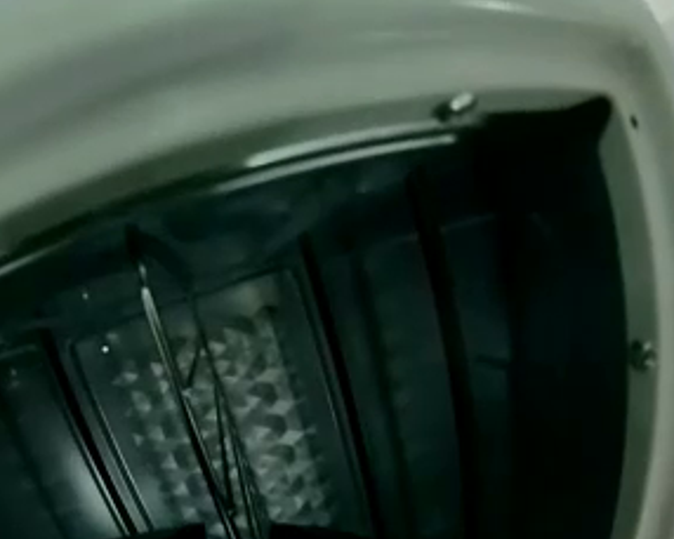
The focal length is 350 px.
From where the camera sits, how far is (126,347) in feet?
0.77

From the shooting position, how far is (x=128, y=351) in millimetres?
236

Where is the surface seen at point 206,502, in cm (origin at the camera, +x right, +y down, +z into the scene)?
(-10.5, 20.0, 24.8)

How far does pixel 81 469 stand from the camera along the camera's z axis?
21.5cm

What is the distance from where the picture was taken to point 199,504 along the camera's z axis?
0.25 m

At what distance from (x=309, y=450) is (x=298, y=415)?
1.42 inches

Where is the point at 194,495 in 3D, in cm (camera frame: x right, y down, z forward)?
(-11.5, 19.3, 24.6)

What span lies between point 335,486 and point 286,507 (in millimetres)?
50

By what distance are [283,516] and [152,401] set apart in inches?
6.47

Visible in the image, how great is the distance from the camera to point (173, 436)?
24.4 cm

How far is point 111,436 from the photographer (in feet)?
0.74

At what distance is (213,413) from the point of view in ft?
0.84

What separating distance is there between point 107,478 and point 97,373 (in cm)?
9.9

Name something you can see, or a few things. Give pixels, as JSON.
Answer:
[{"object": "wire rack", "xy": [220, 446]}]

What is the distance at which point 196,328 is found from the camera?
25.5cm
